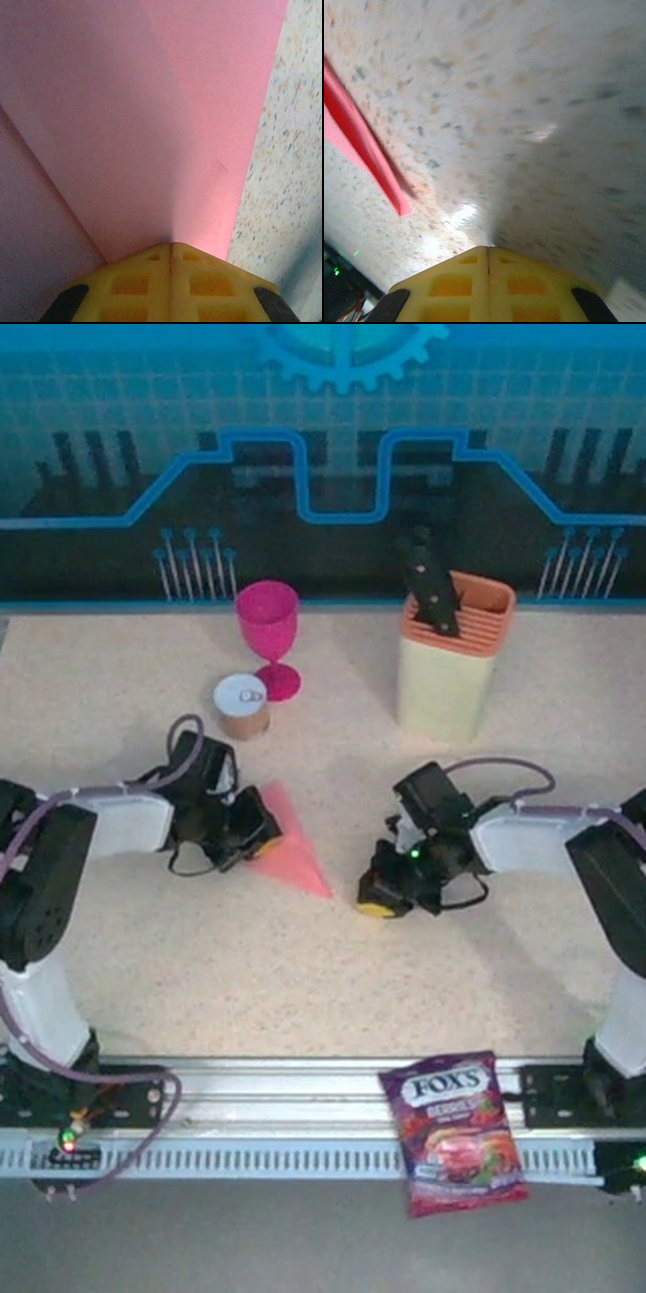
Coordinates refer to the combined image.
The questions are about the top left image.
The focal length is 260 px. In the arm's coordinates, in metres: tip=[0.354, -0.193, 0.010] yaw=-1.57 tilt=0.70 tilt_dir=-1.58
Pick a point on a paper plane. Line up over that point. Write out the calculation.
Paper plane: at (153, 122)
Going straight down, the gripper lands at: (167, 257)
Offset right in the image ≈ -0.004 m
Offset up in the image ≈ 0.052 m
Image right, in the arm's axes = (cos(yaw), sin(yaw)) = (cos(-1.57), sin(-1.57)) = (0.001, -1.000)
Image up, in the arm's axes = (-sin(yaw), cos(yaw)) = (1.000, 0.001)
Move = offset right × image right + offset up × image up = -0.004 × (0.001, -1.000) + 0.052 × (1.000, 0.001) = (0.052, 0.004) m
Target = tip + move = (0.354, -0.193) + (0.052, 0.004) = (0.406, -0.189) m
Distance to move = √(0.052² + 0.004²) = 0.052 m
Already lined up (within 0.02 m)? 0.052 ≥ 0.02, so no
